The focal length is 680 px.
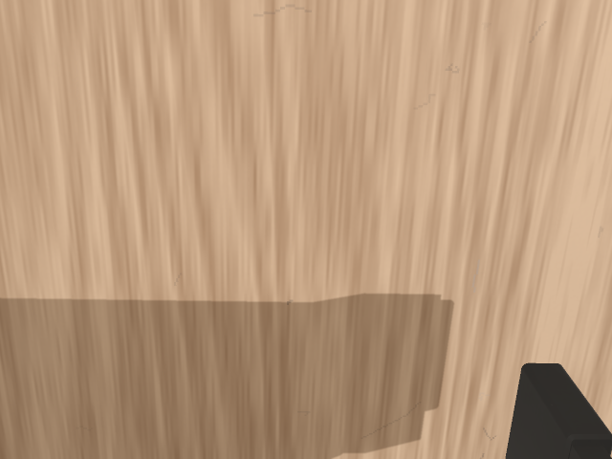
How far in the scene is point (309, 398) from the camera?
14.6 centimetres

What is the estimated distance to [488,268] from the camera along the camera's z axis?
13.6 cm

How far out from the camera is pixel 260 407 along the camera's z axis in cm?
14.6

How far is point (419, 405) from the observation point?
14.8cm

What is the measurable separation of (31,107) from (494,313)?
9.7 cm

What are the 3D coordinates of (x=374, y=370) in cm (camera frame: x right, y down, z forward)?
(1.4, 3.0, 14.4)

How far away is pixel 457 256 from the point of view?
13.5 cm

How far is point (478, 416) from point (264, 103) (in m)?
0.082

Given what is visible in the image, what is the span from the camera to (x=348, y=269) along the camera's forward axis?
134 mm

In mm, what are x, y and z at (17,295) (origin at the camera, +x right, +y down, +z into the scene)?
(-57, 13, 133)

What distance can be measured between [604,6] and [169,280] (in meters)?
0.092

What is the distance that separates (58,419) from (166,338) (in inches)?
1.26

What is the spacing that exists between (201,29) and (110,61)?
0.017 metres

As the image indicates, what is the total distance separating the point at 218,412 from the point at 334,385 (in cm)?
2.6

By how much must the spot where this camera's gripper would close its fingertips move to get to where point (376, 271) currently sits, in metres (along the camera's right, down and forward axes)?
(0.032, -0.025, 0.020)

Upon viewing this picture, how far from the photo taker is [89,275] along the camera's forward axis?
132mm

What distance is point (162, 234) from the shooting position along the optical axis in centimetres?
13.0

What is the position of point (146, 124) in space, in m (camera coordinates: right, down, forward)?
(-0.028, -0.019, 0.121)

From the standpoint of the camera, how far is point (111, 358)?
0.459 feet
